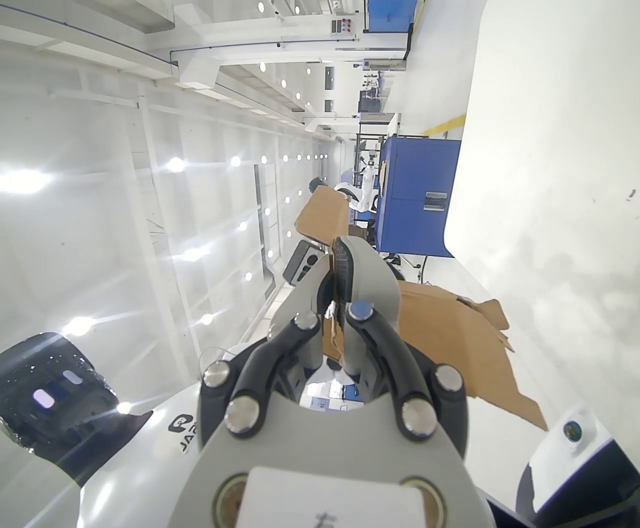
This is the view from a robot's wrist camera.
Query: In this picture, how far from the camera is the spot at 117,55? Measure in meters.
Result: Its depth is about 2.715 m.
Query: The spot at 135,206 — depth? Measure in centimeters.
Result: The depth is 336.0 cm.
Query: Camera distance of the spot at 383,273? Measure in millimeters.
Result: That's 102 mm.
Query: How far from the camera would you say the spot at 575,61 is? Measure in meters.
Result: The depth is 0.277 m.
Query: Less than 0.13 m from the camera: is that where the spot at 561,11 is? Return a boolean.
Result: False
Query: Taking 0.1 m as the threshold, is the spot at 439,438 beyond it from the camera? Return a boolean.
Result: False
